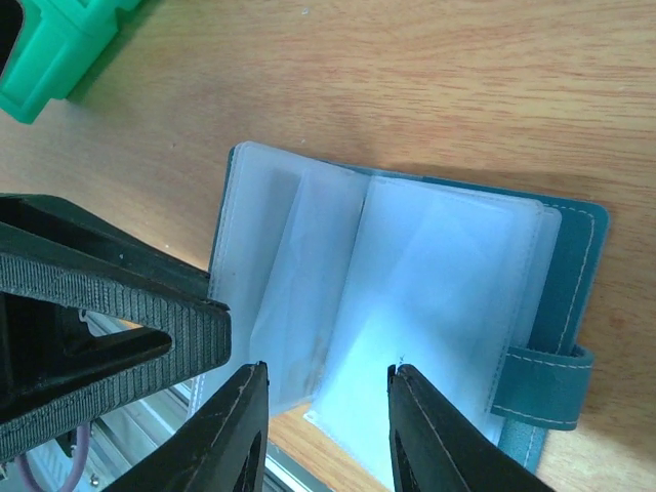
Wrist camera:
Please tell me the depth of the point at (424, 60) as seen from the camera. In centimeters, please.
15.0 cm
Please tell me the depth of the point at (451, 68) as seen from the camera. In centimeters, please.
14.4 cm
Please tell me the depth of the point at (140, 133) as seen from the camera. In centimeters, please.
26.9 cm
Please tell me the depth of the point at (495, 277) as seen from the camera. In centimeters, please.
10.9 cm
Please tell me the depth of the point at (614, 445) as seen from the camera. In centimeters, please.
11.4 cm
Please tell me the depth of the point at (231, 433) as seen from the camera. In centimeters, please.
6.5 cm
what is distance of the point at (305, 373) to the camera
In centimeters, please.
14.4 cm
